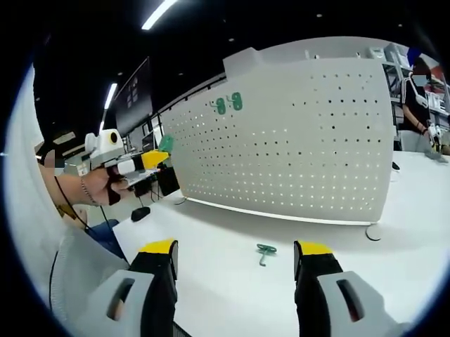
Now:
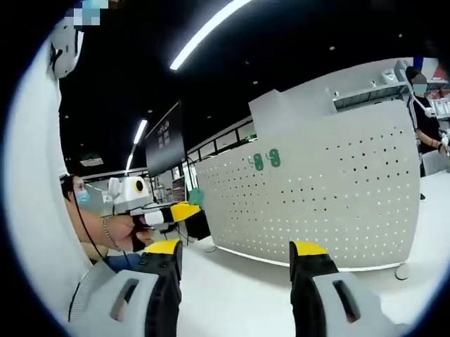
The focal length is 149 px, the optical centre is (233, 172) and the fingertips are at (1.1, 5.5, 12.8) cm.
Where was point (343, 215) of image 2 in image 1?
[311, 165]
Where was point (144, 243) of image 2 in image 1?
[119, 195]
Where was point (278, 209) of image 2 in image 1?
[243, 156]
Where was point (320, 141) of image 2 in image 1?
[285, 89]
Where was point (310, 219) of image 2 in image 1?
[277, 168]
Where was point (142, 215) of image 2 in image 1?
[115, 165]
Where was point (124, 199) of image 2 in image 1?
[100, 152]
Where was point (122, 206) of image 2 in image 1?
[98, 159]
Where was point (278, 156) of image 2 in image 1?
[240, 99]
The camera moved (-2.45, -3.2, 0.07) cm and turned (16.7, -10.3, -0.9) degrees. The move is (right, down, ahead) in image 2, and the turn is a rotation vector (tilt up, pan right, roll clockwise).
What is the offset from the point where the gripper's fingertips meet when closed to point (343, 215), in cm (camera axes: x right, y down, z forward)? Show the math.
Same point in image 1: (311, 165)
Lens distortion: too large to triangulate
Depth ≈ 24.5 cm
Right of the camera ≈ 23.6 cm
Down from the camera ≈ 9.3 cm
From the fingertips = (right, down, depth) − fingertips = (23.6, 9.3, 24.5) − (1.1, 5.5, 12.8) = (22.5, 3.8, 11.7) cm
Between the fingers? no
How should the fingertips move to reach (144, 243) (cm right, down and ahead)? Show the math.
Same point in image 1: (119, 195)
Lens distortion: too large to triangulate
Depth ≈ 25.0 cm
Right of the camera ≈ -18.9 cm
Down from the camera ≈ 15.2 cm
From the fingertips = (right, down, depth) − fingertips = (-18.9, 15.2, 25.0) − (1.1, 5.5, 12.8) = (-20.0, 9.7, 12.2) cm
Between the fingers? no
